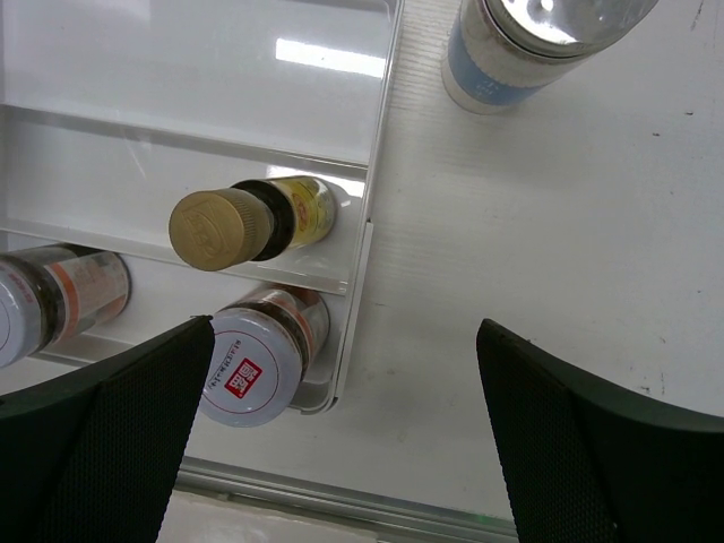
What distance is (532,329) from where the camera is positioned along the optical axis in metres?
0.312

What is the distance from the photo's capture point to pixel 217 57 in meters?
0.285

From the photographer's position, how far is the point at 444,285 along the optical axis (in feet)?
1.019

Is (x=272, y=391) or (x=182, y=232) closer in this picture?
(x=182, y=232)

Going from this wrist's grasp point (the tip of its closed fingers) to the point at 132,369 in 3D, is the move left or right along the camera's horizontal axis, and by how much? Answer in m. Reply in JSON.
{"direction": "left", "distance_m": 0.045}

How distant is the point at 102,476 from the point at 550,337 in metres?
0.291

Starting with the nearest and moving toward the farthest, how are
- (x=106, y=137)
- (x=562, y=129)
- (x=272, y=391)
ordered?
1. (x=272, y=391)
2. (x=562, y=129)
3. (x=106, y=137)

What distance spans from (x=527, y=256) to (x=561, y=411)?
0.761 feet

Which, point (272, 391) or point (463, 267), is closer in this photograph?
point (272, 391)

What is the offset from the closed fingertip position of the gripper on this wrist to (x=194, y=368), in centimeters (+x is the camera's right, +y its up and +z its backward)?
(-4.5, -1.1, 1.6)

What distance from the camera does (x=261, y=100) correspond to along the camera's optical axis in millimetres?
289

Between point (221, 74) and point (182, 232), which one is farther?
point (221, 74)

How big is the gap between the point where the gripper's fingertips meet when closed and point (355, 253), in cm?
12.4

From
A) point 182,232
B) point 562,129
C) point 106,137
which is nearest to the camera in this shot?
point 182,232

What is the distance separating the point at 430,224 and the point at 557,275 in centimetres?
9.4

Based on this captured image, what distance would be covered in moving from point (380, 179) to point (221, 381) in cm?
16.4

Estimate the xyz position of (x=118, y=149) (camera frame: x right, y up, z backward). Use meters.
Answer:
(-0.169, 0.089, -0.304)

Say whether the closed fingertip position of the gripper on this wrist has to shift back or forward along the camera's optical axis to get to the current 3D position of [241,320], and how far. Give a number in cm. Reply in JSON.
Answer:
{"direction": "forward", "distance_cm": 6.9}

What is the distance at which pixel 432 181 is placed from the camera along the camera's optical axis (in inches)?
11.64

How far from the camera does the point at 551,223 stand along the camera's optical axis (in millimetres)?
295

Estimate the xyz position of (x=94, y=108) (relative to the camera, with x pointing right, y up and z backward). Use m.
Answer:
(-0.183, 0.116, -0.299)

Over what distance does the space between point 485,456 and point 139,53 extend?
37.7 cm

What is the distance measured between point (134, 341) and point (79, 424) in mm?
281

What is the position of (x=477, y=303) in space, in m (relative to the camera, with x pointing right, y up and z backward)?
(0.081, -0.018, -0.311)

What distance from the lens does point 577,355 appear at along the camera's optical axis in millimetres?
313

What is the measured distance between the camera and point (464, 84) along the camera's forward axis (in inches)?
9.18

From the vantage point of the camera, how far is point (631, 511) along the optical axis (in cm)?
6.5
